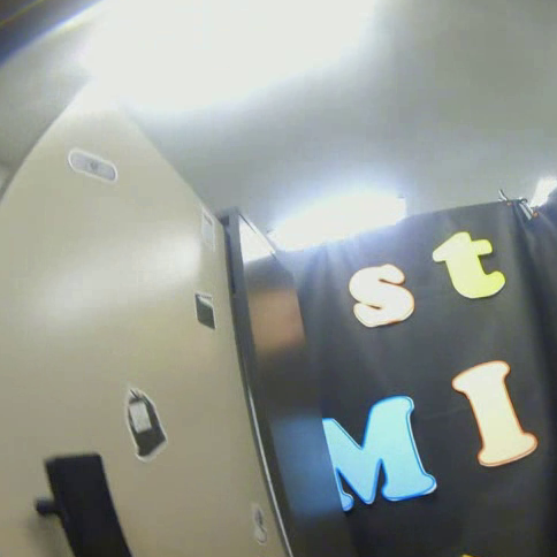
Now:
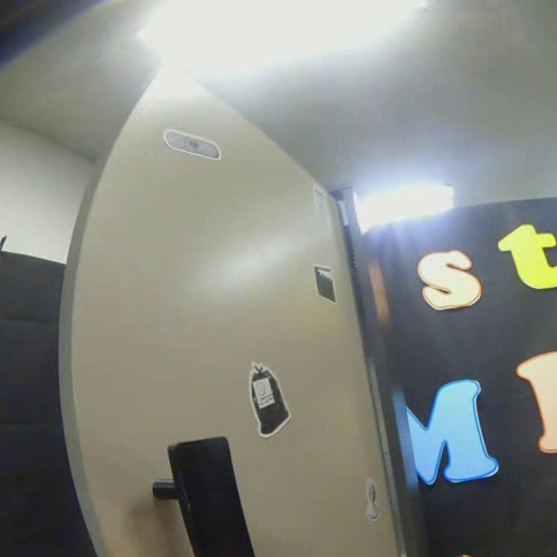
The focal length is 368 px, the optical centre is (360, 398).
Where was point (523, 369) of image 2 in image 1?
[458, 382]
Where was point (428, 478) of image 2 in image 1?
[367, 497]
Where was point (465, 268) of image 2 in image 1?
[398, 282]
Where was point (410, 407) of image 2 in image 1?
[341, 427]
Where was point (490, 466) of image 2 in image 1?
[428, 483]
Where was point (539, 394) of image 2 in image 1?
[476, 406]
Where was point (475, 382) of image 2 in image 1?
[409, 398]
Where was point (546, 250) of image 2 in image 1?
[481, 257]
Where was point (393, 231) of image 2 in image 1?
[325, 249]
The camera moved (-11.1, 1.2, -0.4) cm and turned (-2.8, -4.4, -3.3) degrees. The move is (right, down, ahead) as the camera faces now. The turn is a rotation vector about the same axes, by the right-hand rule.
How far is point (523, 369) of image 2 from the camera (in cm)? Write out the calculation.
Same point in image 1: (458, 382)
Lens distortion: too large to triangulate
Depth ≈ 96.9 cm
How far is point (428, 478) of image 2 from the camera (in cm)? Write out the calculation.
Same point in image 1: (367, 497)
Lens distortion: too large to triangulate
Depth ≈ 93.2 cm
